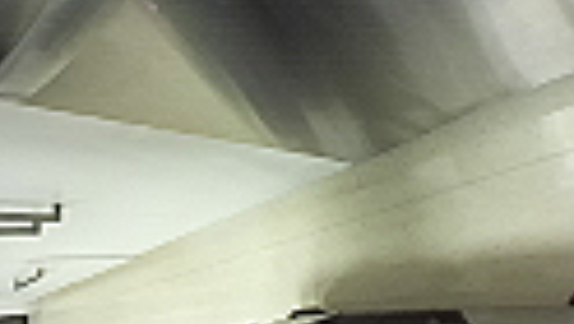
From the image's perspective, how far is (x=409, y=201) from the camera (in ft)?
2.885

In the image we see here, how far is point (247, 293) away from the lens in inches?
47.87

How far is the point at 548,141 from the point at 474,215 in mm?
189

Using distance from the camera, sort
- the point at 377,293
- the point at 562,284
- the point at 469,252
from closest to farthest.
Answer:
the point at 562,284, the point at 469,252, the point at 377,293

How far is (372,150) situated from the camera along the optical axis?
822 mm

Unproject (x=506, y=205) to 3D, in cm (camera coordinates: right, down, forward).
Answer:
(40.7, 8.2, 74.0)

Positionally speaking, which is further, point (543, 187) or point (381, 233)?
point (381, 233)

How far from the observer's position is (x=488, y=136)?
0.780 m

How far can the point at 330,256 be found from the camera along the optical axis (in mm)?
1015

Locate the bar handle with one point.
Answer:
(57,20)

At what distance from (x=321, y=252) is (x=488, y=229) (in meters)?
0.416

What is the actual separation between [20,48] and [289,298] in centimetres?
92.6

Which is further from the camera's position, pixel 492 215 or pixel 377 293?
pixel 377 293

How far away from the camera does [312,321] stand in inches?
29.98

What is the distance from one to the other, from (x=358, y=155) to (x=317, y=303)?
0.416 m

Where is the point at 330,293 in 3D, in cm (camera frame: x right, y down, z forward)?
(10.6, 31.8, 99.6)

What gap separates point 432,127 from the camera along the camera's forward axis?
2.513 ft

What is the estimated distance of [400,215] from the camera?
2.925 ft
